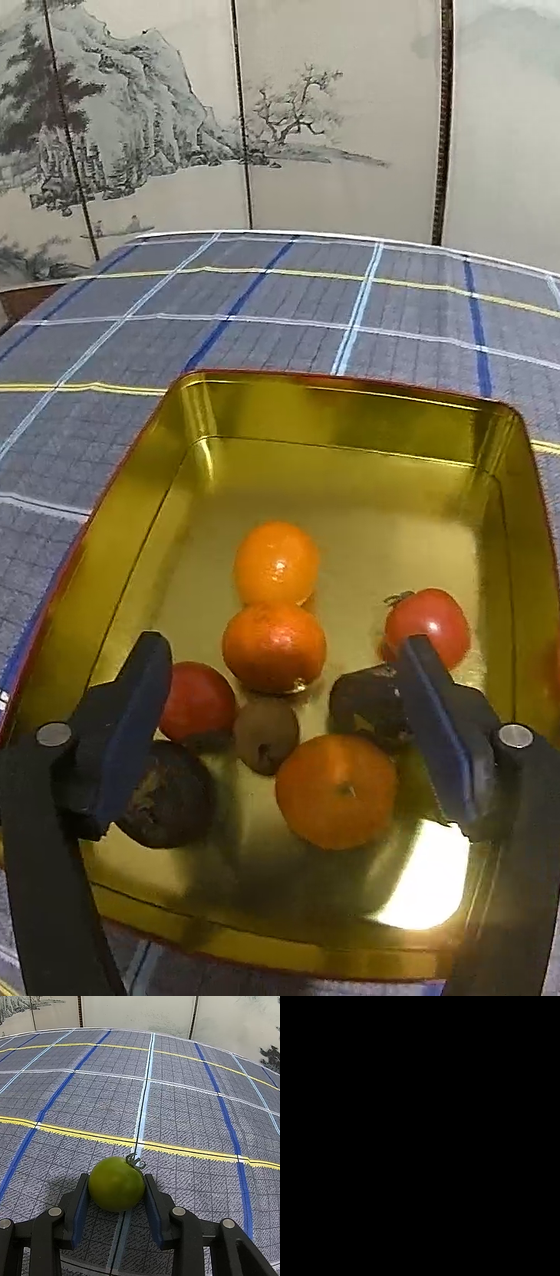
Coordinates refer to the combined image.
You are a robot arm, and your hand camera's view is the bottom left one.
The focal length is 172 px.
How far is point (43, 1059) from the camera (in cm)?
27.0
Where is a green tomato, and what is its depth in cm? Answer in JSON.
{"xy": [116, 1187], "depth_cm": 9.6}
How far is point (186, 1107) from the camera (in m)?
0.183
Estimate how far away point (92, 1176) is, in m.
0.106
